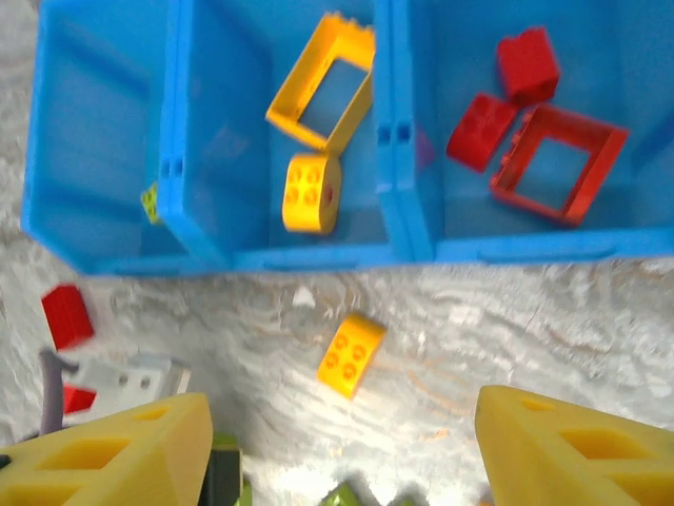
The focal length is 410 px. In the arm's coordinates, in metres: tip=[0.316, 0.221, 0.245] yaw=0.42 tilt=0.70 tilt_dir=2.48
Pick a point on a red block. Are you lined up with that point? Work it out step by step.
Red block: at (488, 120)
Going straight down, the gripper lands at: (455, 348)
Gap right in the picture ~ 0.036 m
Gap up in the picture ~ 0.160 m
Picture right, in the arm's axes = (cos(yaw), sin(yaw)) = (cos(0.42), sin(0.42)) = (0.913, 0.408)
Picture up, in the arm's axes = (-sin(yaw), cos(yaw)) = (-0.408, 0.913)
Move = gap right * picture right + gap up * picture up = 0.036 * (0.913, 0.408) + 0.160 * (-0.408, 0.913) = (-0.032, 0.161) m
Target = tip + move = (0.316, 0.221) + (-0.032, 0.161) = (0.284, 0.382) m
Length of the move = sqrt((-0.032)**2 + 0.161**2) = 0.164 m
Lined up (within 0.02 m)? 0.164 >= 0.02, so no
